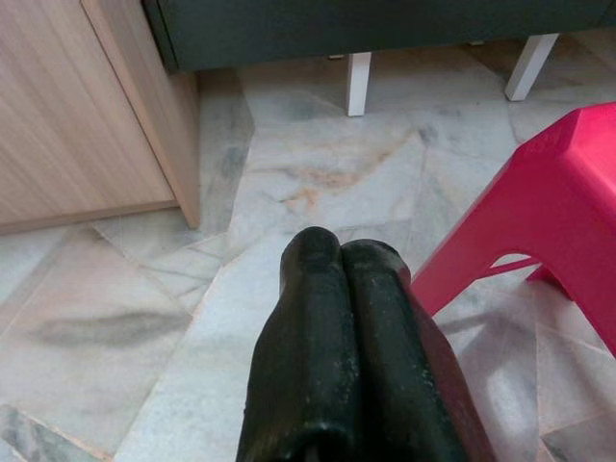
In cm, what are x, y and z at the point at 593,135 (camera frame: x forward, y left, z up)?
(24.1, -17.4, 5.9)

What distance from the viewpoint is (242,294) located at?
659mm

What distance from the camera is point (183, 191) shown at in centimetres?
64.4

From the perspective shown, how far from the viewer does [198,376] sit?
1.923ft

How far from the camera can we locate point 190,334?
24.47 inches

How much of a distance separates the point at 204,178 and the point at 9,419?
0.494 m

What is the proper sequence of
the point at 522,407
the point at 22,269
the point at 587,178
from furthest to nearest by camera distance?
the point at 22,269, the point at 522,407, the point at 587,178

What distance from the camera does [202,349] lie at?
609 millimetres

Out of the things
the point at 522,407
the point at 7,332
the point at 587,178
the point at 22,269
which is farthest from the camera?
the point at 22,269

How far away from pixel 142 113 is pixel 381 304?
520mm

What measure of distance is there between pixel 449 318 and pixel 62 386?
23.62 inches

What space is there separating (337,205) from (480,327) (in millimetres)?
329

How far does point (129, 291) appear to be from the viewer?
662 millimetres

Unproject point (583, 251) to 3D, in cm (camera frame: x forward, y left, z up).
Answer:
(22.6, -15.7, -1.3)

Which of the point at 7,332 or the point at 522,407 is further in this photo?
the point at 7,332

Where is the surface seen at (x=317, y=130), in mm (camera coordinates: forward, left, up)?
(875, -10, 223)

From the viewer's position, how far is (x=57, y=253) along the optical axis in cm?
70.3

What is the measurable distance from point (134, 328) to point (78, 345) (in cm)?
8.6

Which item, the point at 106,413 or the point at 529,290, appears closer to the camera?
the point at 106,413

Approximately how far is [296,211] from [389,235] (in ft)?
0.590

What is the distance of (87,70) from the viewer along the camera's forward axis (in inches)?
17.40

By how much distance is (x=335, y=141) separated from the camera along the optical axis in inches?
33.69
